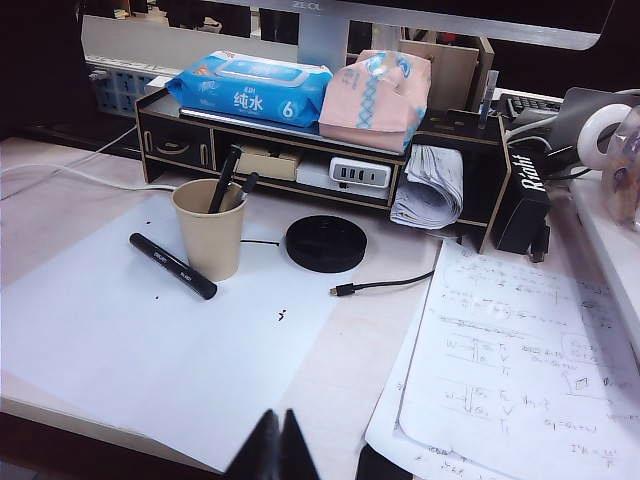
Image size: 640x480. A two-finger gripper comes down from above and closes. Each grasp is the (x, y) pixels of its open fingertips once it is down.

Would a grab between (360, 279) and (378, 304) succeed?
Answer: Yes

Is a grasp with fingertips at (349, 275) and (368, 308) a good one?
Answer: Yes

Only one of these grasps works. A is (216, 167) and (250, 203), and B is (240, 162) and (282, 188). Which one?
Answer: A

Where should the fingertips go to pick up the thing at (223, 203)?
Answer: [[178, 179], [260, 194]]

